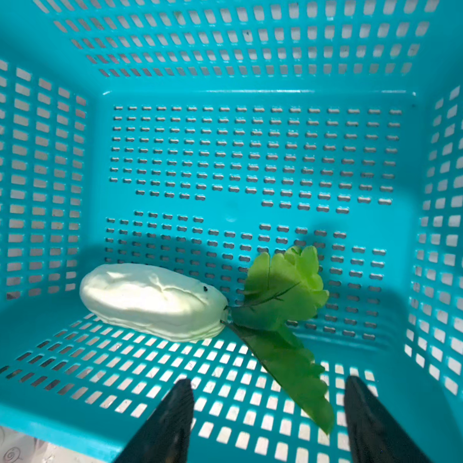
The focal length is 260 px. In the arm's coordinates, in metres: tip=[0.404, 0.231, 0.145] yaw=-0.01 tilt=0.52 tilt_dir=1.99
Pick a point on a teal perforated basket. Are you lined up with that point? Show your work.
Teal perforated basket: pixel (7, 160)
Where the gripper would land: (294, 314)
Gap right in the image ≈ -0.208 m
Gap up in the image ≈ 0.110 m
Image right, in the arm's axes = (cos(yaw), sin(yaw)) = (cos(-0.01), sin(-0.01)) = (1.000, -0.010)
Image up, in the arm's axes = (-sin(yaw), cos(yaw)) = (0.010, 1.000)
Move = gap right × image right + gap up × image up = -0.208 × (1.000, -0.010) + 0.110 × (0.010, 1.000) = (-0.207, 0.112) m
Goal = tip + move = (0.404, 0.231) + (-0.207, 0.112) = (0.197, 0.343) m
Length of the move = √((-0.207)² + 0.112²) = 0.235 m
Lined up (within 0.02 m)? 0.235 ≥ 0.02, so no
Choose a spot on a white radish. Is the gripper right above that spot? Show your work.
White radish: pixel (152, 300)
Where the gripper would land: (294, 314)
Gap right in the image ≈ -0.103 m
Gap up in the image ≈ 0.011 m
Image right, in the arm's axes = (cos(yaw), sin(yaw)) = (cos(-0.01), sin(-0.01)) = (1.000, -0.010)
Image up, in the arm's axes = (-sin(yaw), cos(yaw)) = (0.010, 1.000)
Move = gap right × image right + gap up × image up = -0.103 × (1.000, -0.010) + 0.011 × (0.010, 1.000) = (-0.103, 0.012) m
Goal = tip + move = (0.404, 0.231) + (-0.103, 0.012) = (0.301, 0.243) m
Length of the move = √((-0.103)² + 0.012²) = 0.104 m
Lined up (within 0.02 m)? 0.104 ≥ 0.02, so no
